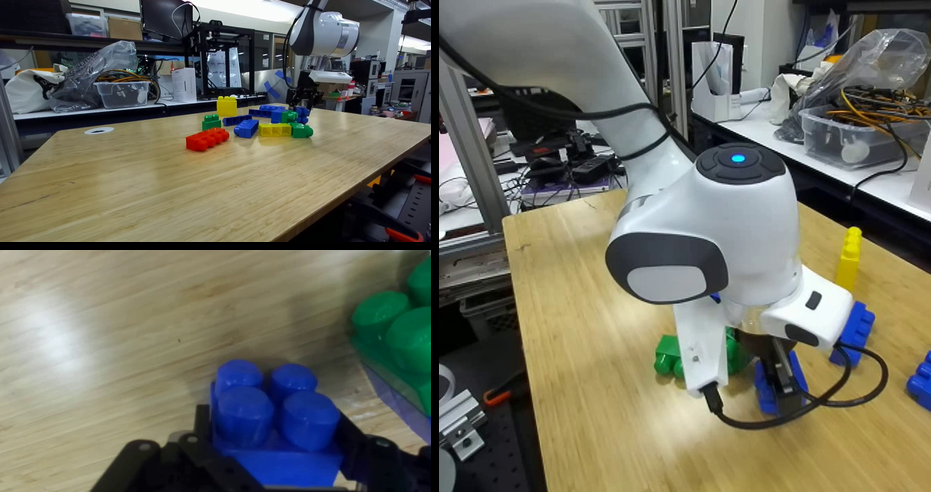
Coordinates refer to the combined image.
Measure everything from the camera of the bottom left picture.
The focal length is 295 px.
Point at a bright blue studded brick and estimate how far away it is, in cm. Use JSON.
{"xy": [281, 465], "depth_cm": 13.7}
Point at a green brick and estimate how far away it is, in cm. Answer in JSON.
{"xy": [421, 340], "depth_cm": 12.6}
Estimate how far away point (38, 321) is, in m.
0.161
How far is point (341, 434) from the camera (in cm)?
14.0
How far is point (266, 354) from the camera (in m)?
0.183
